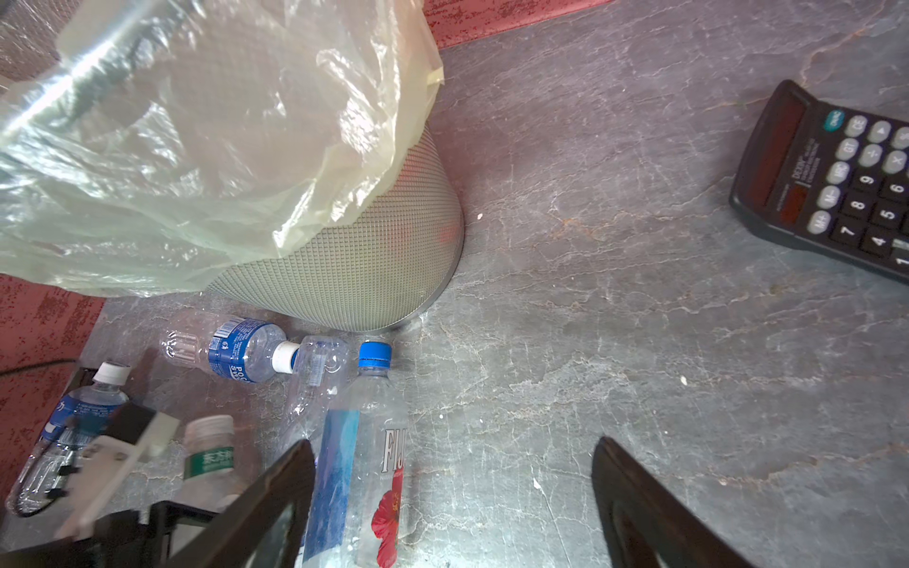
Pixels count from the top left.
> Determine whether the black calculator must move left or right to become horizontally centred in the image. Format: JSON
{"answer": "left"}
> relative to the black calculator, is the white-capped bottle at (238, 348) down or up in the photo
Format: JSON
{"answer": "down"}
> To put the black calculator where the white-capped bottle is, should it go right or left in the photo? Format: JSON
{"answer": "left"}
